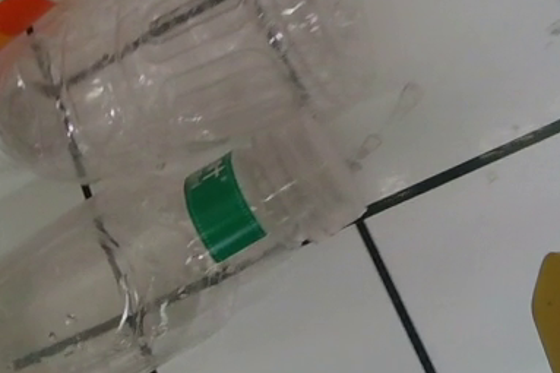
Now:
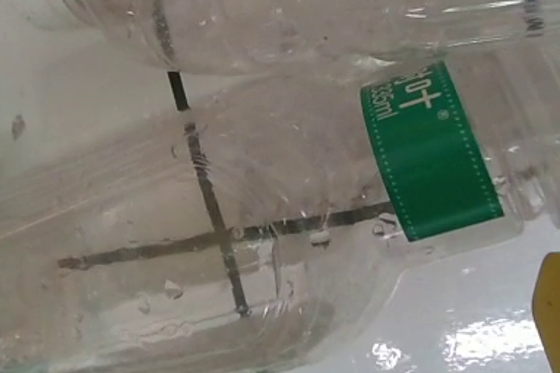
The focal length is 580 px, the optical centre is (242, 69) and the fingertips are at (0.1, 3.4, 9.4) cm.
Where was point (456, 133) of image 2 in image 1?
[233, 193]
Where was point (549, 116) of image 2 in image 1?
[284, 172]
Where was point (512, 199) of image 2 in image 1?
[274, 228]
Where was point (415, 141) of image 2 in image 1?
[212, 202]
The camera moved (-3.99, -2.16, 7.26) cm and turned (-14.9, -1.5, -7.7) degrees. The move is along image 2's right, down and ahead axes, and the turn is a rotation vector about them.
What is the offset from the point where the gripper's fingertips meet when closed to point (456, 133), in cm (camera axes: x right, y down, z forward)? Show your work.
Same point in image 1: (233, 193)
Lens distortion: small
With the camera's turn undone = (233, 193) rotated by (14.9, 1.5, 7.7) degrees = (242, 39)
Shift in x = 242 - 456 = -214 px
Pixels from centre = 242 - 242 = 0 px
Depth = (focal length * move right - pixels from centre * move ahead) / shift = (580 * (-3.99) - 0 * 7.26) / (-214) = (-2314.2 - 0) / (-214) = -2314.2 / (-214) = 10.8 cm
Right of the camera = (x - centre x) * depth / focal length = (456 - 242) * 10.8 / 580 = 4.0 cm
Down from the camera = (y - centre y) * depth / focal length = (133 - 69) * 10.8 / 580 = 1.2 cm
Offset = (right, down, depth) - fingertips = (4.0, 1.2, 10.8) - (0.1, 3.4, 9.4) = (3.9, -2.2, 1.4) cm
Between the fingers? no
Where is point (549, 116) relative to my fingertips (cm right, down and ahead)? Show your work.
Same point in image 1: (284, 172)
Lens distortion: small
With the camera's turn undone = (284, 172) rotated by (14.9, 1.5, 7.7) degrees = (295, 26)
Shift in x = 295 - 549 = -254 px
Pixels from centre = 295 - 242 = 53 px
Depth = (focal length * move right - pixels from centre * move ahead) / shift = (580 * (-3.99) - 53 * 7.26) / (-254) = (-2314.2 - 384.78) / (-254) = -2698.98 / (-254) = 10.6 cm
Right of the camera = (x - centre x) * depth / focal length = (549 - 242) * 10.6 / 580 = 5.6 cm
Down from the camera = (y - centre y) * depth / focal length = (116 - 69) * 10.6 / 580 = 0.9 cm
Offset = (right, down, depth) - fingertips = (5.6, 0.9, 10.6) - (0.1, 3.4, 9.4) = (5.5, -2.5, 1.2) cm
Between the fingers? no
